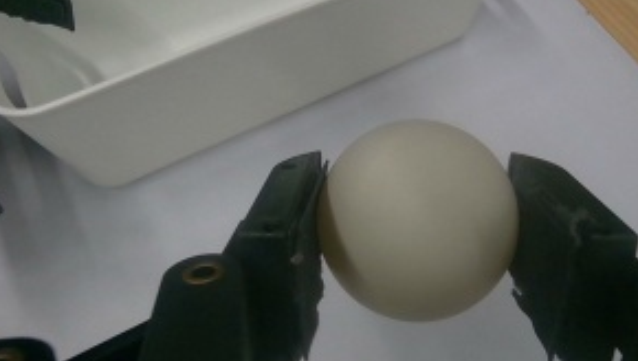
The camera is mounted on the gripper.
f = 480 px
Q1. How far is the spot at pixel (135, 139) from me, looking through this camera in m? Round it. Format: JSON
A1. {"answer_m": 0.24}

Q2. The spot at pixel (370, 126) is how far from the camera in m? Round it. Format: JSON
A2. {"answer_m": 0.30}

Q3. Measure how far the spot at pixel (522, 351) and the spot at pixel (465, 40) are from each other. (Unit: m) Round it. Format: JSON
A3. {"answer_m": 0.21}

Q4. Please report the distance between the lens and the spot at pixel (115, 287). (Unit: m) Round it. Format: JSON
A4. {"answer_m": 0.26}

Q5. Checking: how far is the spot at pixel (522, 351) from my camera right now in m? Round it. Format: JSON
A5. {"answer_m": 0.25}

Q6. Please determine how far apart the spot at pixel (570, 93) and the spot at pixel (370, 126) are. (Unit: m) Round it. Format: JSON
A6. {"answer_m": 0.14}

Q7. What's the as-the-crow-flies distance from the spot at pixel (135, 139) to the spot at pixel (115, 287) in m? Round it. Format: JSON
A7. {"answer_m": 0.08}

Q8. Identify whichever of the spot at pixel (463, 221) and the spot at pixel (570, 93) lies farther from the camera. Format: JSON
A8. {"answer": "spot at pixel (570, 93)"}

